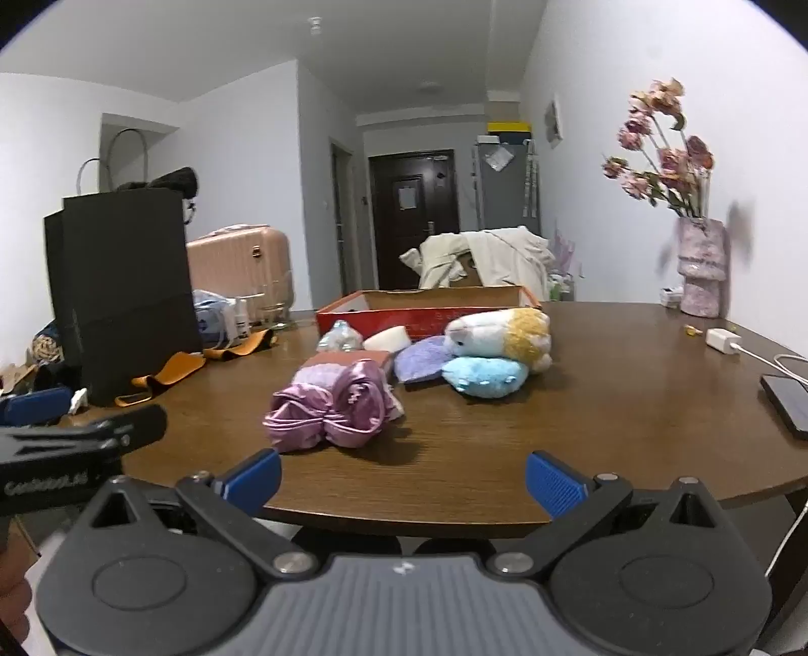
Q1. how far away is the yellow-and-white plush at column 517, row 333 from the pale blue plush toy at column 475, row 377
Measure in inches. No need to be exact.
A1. I'd say 3 inches.

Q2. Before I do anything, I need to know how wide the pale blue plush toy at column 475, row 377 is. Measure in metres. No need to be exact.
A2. Roughly 0.04 metres.

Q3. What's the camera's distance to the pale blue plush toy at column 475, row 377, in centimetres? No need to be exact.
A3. Depth: 38 centimetres.

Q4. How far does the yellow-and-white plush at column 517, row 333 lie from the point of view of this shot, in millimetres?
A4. 386 millimetres or so.

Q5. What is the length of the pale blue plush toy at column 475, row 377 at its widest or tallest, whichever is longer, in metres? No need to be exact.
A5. About 0.09 metres, I think.

